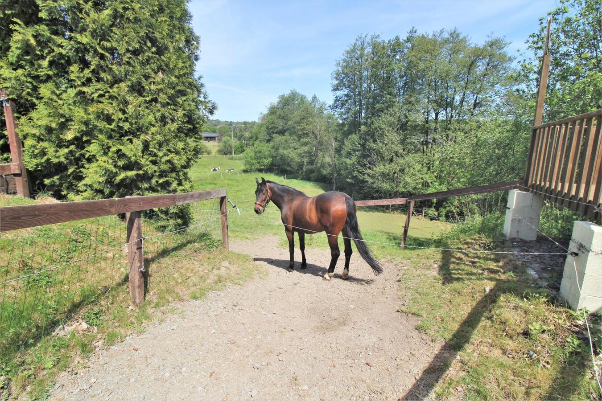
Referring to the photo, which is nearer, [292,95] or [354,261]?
[354,261]

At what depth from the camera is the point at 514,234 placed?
4988 mm

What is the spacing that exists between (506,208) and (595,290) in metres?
2.74

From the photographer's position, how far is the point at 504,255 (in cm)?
458

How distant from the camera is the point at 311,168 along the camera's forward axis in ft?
164

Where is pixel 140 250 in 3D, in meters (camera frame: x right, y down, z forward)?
(-2.19, 0.68, 3.67)

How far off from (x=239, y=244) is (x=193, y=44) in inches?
258

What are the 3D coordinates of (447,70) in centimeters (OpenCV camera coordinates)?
(1404, -1254, 2592)

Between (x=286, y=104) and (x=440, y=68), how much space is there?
43439 millimetres

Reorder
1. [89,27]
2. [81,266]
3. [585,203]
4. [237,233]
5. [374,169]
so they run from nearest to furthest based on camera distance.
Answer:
[585,203]
[81,266]
[89,27]
[237,233]
[374,169]

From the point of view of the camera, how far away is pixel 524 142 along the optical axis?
10016 mm

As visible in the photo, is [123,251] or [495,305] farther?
[123,251]

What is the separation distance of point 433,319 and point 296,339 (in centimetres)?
193

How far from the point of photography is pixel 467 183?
12766 mm

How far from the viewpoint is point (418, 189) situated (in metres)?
26.6

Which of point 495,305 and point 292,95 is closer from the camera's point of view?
point 495,305

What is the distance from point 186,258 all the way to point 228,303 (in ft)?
4.33

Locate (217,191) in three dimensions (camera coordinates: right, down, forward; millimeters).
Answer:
(-1875, -196, 6078)

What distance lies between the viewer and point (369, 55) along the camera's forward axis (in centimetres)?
3253

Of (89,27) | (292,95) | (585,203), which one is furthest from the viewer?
(292,95)

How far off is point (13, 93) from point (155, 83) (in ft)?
9.29

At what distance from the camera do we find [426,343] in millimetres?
3340

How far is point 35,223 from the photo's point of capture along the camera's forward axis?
233 cm
